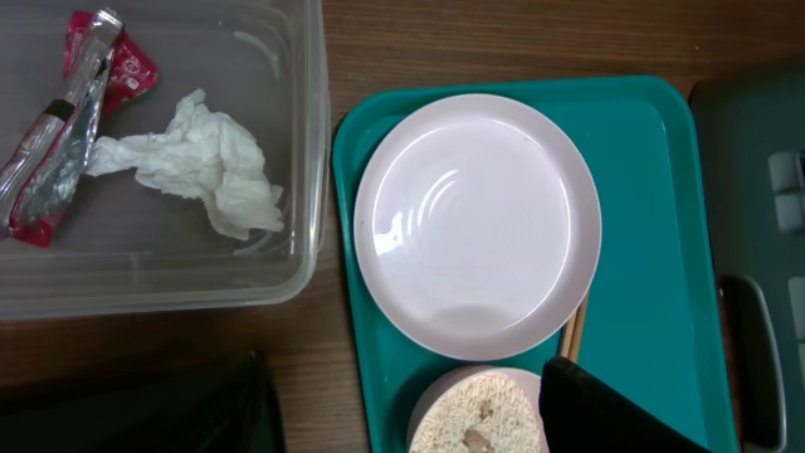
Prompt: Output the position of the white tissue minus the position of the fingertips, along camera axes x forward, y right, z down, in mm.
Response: [131, -113, -70]

